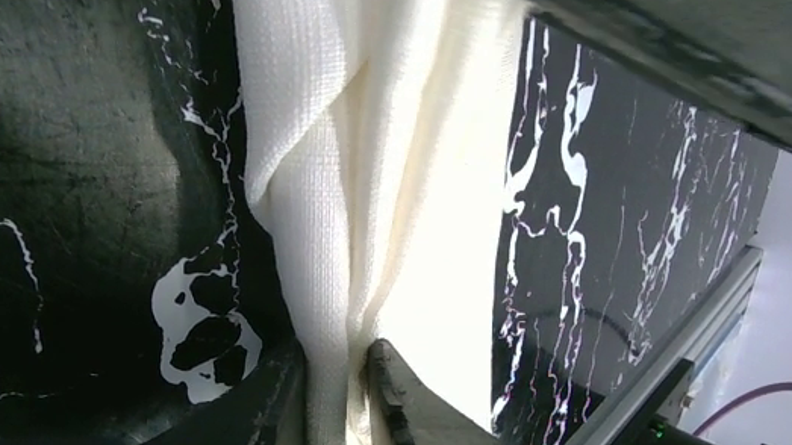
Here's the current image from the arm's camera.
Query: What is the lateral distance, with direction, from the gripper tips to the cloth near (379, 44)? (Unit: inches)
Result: 0.3 to the right
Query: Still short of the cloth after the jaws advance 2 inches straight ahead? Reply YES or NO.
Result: NO
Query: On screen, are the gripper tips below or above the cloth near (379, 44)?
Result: below
